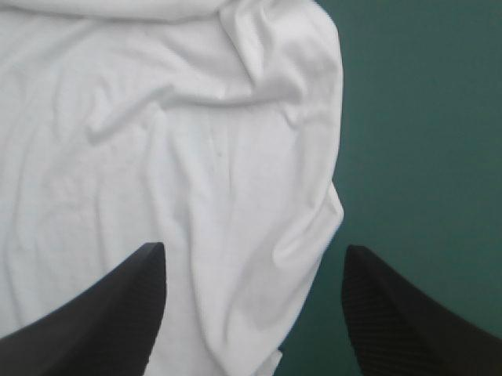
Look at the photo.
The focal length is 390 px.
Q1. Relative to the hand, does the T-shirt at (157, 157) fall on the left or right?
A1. Left, I think.

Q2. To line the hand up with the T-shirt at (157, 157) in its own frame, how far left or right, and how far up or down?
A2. You'd move 8.9 cm to the left and 4.4 cm down.

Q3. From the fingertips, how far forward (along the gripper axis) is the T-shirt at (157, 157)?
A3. 24.2 cm along the approach axis.

